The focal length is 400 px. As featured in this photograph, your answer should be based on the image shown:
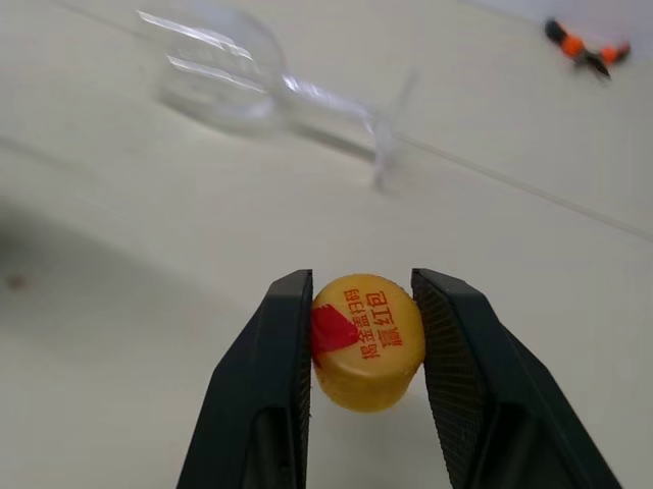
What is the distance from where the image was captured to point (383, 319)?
85mm

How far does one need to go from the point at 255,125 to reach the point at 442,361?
0.251m

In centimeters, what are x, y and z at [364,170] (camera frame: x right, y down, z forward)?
(3.1, -5.2, 28.1)

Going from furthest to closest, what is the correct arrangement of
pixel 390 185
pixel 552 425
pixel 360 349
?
pixel 390 185, pixel 360 349, pixel 552 425

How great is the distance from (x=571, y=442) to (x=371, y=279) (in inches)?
1.83

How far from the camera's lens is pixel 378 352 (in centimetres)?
8.0

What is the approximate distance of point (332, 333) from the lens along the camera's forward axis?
0.082 meters

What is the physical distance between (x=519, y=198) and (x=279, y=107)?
18.9 centimetres

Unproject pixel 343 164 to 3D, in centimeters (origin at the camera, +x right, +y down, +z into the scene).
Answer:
(1.6, -5.7, 28.1)

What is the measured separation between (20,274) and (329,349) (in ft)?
0.601

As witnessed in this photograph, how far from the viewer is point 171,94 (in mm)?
301

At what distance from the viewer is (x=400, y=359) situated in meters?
0.079

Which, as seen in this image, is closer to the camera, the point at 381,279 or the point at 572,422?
the point at 572,422

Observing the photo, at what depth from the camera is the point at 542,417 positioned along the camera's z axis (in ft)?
0.196

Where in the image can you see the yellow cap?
(363,338)

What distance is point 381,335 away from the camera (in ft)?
0.270

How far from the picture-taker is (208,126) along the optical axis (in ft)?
0.939

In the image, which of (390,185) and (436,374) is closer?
(436,374)
